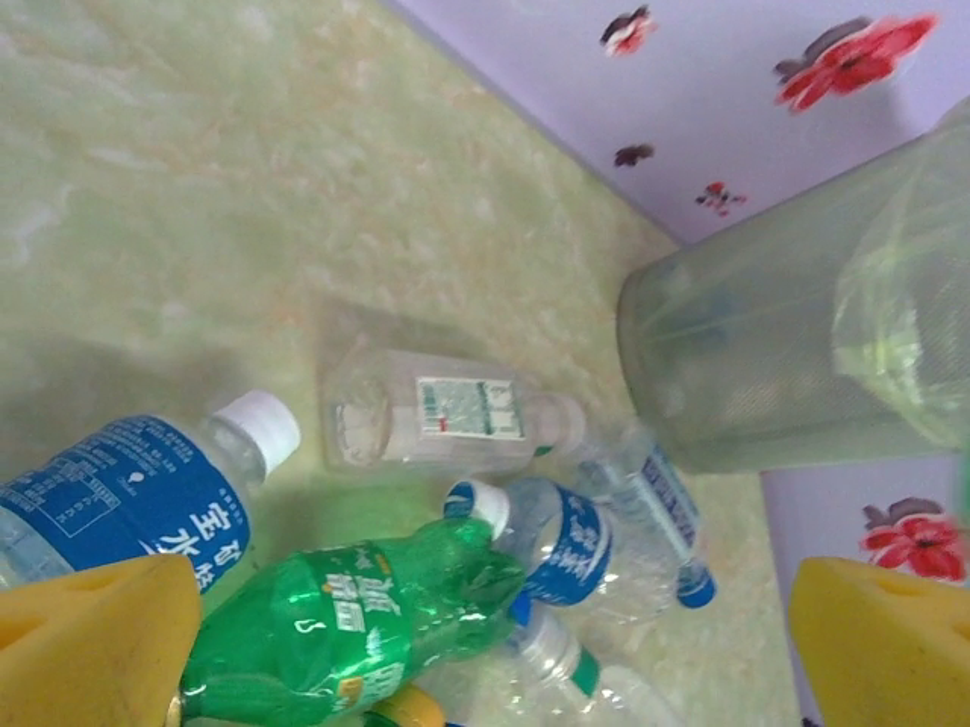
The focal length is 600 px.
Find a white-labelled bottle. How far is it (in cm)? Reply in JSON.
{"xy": [459, 417], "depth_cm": 27.4}
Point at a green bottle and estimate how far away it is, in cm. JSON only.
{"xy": [335, 627], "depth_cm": 20.8}
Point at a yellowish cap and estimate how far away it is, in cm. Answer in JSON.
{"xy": [422, 705], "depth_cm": 24.1}
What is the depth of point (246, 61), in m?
0.314
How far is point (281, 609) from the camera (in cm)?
20.5
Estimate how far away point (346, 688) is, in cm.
20.7
